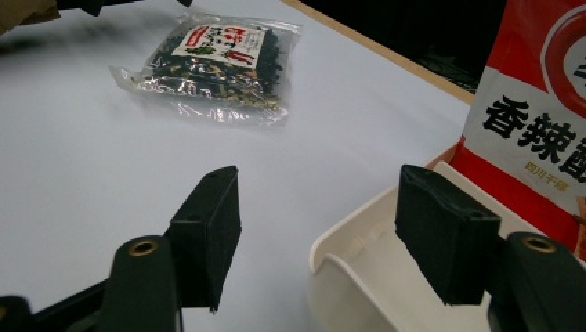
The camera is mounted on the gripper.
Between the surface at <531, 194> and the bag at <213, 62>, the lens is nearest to the surface at <531, 194>.
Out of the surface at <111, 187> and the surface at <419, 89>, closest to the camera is the surface at <111, 187>.
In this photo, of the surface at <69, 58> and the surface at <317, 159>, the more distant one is the surface at <69, 58>.
